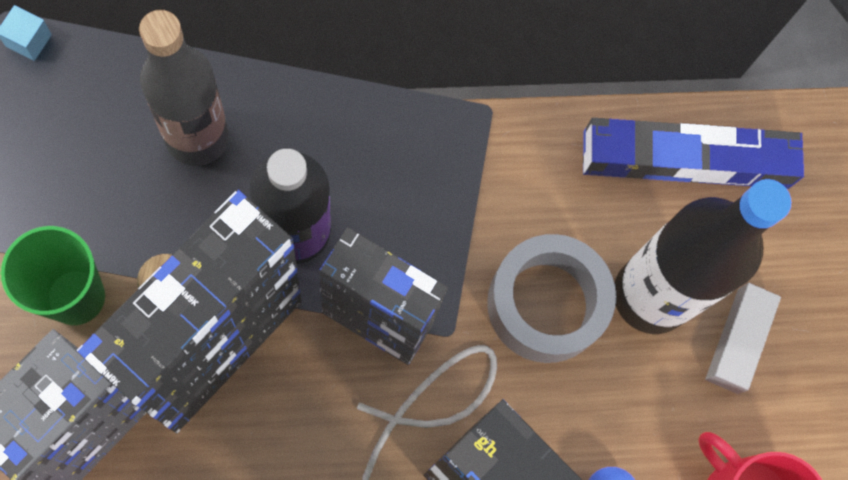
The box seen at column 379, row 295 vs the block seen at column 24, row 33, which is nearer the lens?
The box
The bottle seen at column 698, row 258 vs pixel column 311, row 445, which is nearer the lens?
The bottle seen at column 698, row 258
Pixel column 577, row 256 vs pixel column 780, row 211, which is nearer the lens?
Pixel column 780, row 211
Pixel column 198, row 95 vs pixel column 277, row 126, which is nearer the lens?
Pixel column 198, row 95
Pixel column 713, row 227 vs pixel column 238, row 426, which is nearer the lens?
Pixel column 713, row 227
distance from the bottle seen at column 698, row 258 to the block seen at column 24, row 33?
25.3in
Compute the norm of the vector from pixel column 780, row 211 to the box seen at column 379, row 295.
11.8in
